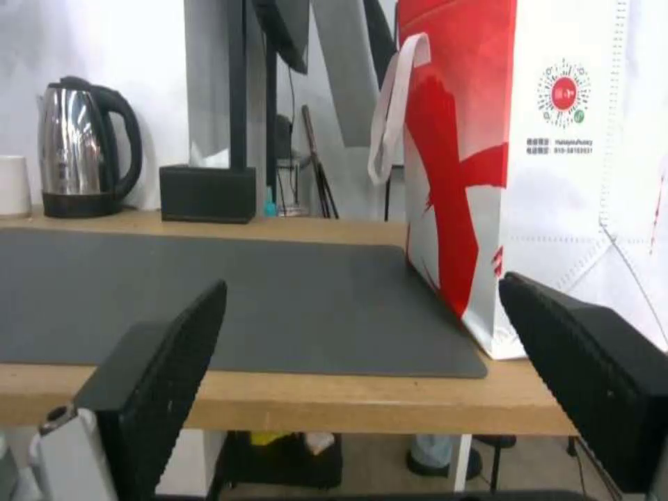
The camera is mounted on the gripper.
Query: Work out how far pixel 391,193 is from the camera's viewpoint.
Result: 3.171 metres.
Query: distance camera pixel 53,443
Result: 0.064 metres.
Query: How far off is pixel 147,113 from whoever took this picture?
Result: 0.869 metres.
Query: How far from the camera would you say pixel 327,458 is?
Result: 1.296 metres.
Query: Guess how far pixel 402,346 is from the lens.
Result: 0.343 metres.
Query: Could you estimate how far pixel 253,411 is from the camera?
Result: 0.266 metres.
